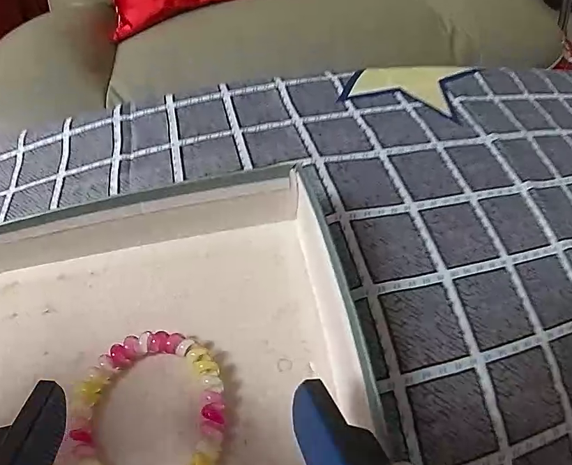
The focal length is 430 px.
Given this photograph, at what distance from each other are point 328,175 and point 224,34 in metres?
0.410

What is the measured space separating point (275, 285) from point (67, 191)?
14.5 cm

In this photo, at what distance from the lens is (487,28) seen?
0.538 metres

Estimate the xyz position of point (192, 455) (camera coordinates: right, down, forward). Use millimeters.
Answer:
(-31, 80, 137)

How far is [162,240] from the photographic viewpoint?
0.665 feet

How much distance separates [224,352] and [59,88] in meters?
0.457

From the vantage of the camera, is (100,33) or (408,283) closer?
(408,283)

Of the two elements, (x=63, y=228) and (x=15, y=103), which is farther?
(x=15, y=103)

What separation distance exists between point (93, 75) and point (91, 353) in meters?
0.462

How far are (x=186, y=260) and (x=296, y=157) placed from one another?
90mm

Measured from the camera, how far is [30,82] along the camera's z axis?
471 mm

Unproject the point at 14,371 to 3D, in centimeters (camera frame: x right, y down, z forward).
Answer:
(-12.0, 6.2, 15.8)

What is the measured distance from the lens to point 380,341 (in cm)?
17.4

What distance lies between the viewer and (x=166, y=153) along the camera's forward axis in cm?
25.5

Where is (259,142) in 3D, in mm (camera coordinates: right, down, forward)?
(-15, -54, 256)

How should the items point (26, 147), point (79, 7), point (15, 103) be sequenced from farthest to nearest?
point (79, 7) > point (15, 103) > point (26, 147)

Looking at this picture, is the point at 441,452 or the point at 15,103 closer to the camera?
the point at 441,452

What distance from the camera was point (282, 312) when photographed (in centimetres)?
18.0

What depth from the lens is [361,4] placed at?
0.580 meters

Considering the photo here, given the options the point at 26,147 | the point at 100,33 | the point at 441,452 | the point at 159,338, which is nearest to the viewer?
the point at 441,452

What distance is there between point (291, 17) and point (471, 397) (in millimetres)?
550

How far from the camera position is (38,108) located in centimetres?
44.1

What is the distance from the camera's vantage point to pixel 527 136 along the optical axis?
0.261 metres
